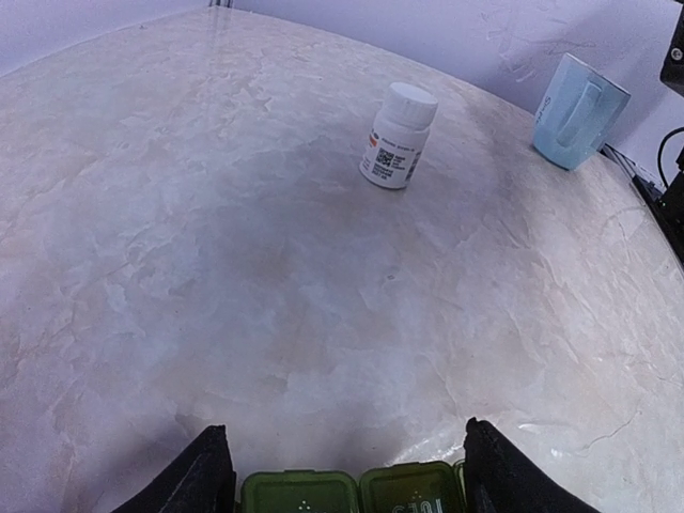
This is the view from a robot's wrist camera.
If this image were rotated a full 360 degrees, on which side of the white pill bottle near (x=400, y=133) would the pale blue mug near (x=583, y=104) be, left or right?
right
Would pushing the white pill bottle near (x=400, y=133) to the left, as seen from the camera, move it toward the pale blue mug near (x=583, y=104)?
no
